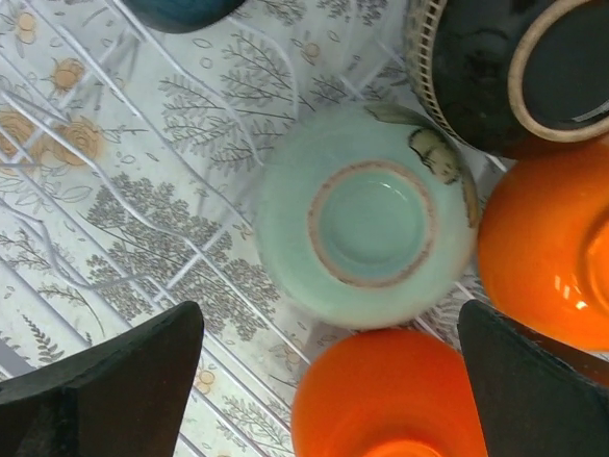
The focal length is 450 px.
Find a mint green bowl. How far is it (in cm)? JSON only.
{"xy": [365, 218], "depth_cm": 18.1}
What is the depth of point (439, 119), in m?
0.199
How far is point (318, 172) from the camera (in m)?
0.186
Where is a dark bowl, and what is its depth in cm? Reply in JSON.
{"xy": [534, 72], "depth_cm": 15.8}
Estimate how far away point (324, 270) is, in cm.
18.8
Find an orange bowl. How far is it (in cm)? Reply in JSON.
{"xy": [605, 228], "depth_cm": 18.6}
